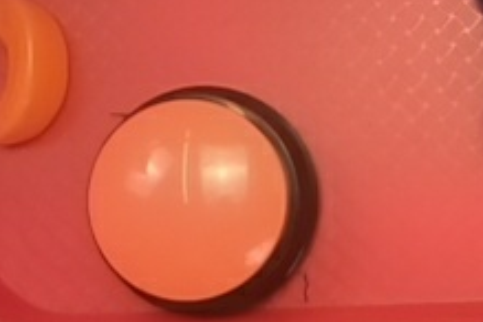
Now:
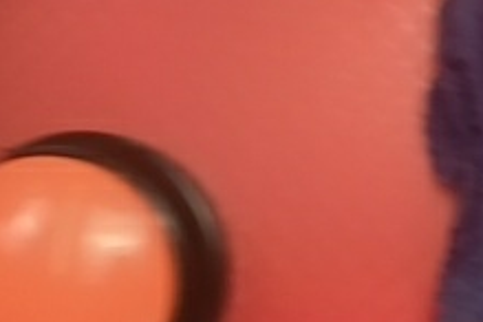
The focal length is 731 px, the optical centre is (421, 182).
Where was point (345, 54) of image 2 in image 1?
[387, 1]
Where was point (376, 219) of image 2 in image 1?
[429, 127]
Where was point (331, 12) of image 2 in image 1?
out of view
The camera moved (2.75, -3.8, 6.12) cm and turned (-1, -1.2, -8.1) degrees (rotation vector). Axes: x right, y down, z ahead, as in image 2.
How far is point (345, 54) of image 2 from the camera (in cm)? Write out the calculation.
Same point in image 1: (387, 1)
Lens distortion: small
Without the rotation = (387, 1) rotated by (1, 1.2, 8.1) degrees = (429, -14)
Shift in x = 429 - 345 = 84 px
Pixels from centre = 429 - 421 = 8 px
Depth = (focal length * move right - pixels from centre * move ahead) / shift = (731 * 2.75 - 8 * 6.12) / 84 = (2010.25 - 48.96) / 84 = 1961.29 / 84 = 23.3 cm
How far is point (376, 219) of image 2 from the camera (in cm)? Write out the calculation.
Same point in image 1: (429, 127)
Lens distortion: small
Without the rotation = (429, 127) rotated by (1, 1.2, 8.1) degrees = (453, 117)
Shift in y = 117 - 219 = -102 px
Pixels from centre = 117 - 182 = -65 px
Depth = (focal length * move down - pixels from centre * move ahead) / shift = (731 * (-3.8) - (-65) * 6.12) / (-102) = (-2777.8 - (-397.8)) / (-102) = -2380 / (-102) = 23.3 cm
